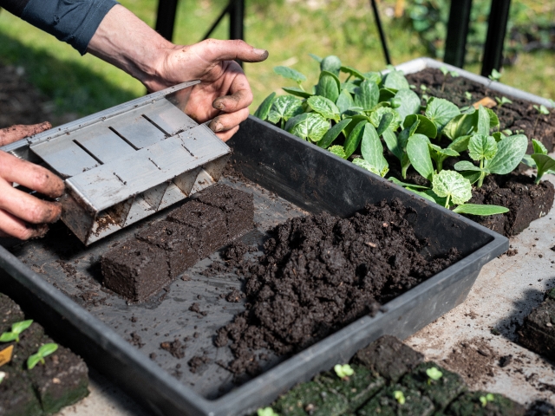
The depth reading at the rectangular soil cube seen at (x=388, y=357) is 0.742 m.
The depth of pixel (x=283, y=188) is 0.991 m.
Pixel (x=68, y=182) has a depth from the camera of 0.811 m.
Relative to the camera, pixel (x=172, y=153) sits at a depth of 0.877 m.
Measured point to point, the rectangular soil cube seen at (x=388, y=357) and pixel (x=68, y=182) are 0.315 m apart.
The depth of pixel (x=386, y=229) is 0.882 m.
